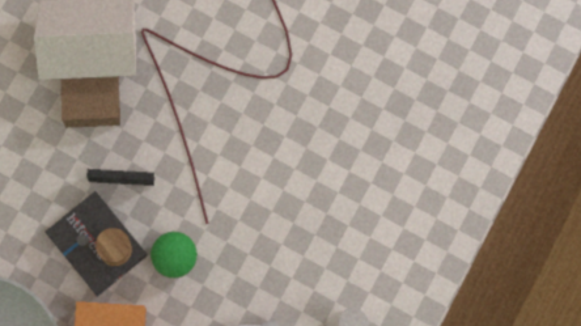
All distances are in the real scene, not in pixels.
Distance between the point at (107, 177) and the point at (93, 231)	50 millimetres
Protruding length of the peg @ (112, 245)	36 millimetres
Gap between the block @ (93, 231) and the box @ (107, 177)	10 millimetres
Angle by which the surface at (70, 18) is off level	47 degrees
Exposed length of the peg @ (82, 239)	21 millimetres
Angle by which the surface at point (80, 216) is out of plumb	90 degrees
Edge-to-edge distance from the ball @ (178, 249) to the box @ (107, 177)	47 millimetres
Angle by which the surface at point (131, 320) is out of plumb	90 degrees
